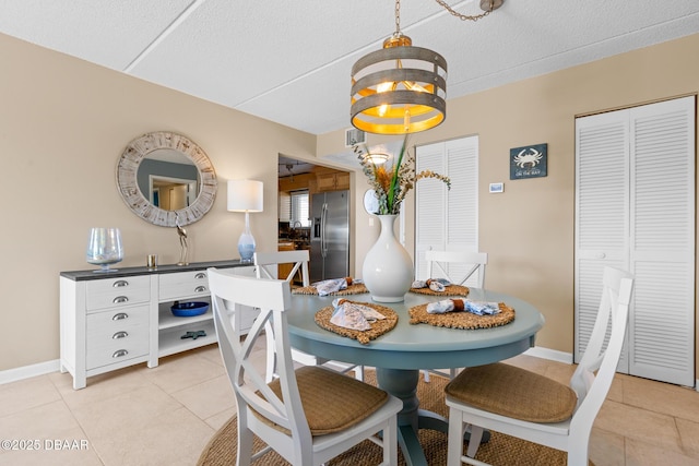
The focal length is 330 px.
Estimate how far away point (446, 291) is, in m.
1.802
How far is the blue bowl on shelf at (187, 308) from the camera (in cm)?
298.4
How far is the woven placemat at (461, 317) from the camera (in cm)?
123.1
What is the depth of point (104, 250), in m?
2.523
